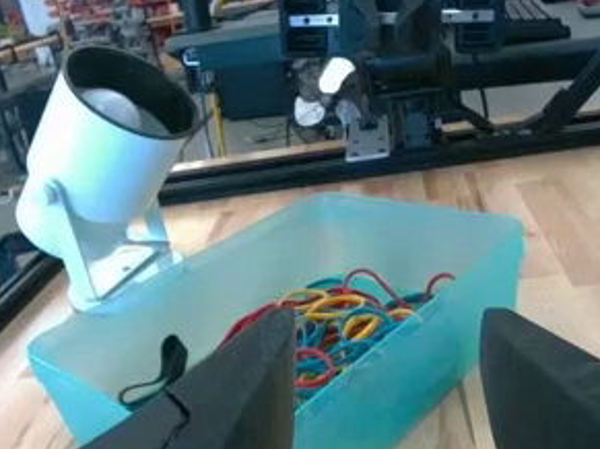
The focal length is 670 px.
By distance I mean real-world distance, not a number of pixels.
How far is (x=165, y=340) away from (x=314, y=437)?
0.524 feet

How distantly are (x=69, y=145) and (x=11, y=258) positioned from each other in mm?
218

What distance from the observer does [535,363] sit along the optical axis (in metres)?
0.083

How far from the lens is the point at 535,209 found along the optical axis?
558 mm

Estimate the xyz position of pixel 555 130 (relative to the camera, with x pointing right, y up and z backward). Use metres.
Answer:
(0.273, 0.100, -0.698)

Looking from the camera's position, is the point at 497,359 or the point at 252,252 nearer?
the point at 497,359

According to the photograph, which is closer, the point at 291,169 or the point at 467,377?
the point at 467,377

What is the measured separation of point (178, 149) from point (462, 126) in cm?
37.3

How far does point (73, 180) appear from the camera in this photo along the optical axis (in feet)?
1.616

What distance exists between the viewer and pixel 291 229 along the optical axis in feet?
1.602

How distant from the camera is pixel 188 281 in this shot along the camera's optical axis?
43.3 centimetres

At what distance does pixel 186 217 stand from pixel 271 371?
0.635m

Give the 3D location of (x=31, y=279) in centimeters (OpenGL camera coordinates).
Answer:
(-23.1, -4.7, -58.6)

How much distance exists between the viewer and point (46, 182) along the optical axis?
50.4 centimetres

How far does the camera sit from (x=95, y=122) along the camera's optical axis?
0.458 meters

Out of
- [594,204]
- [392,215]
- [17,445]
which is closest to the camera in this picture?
[17,445]

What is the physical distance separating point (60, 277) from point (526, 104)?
1.792ft

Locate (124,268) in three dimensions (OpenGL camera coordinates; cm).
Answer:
(-14.8, -3.8, -57.4)

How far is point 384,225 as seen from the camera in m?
0.465

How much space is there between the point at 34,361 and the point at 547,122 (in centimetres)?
56.4

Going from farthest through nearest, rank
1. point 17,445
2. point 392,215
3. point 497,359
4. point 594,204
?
point 594,204
point 392,215
point 17,445
point 497,359

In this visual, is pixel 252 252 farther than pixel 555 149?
No

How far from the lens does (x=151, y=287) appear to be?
1.361 feet
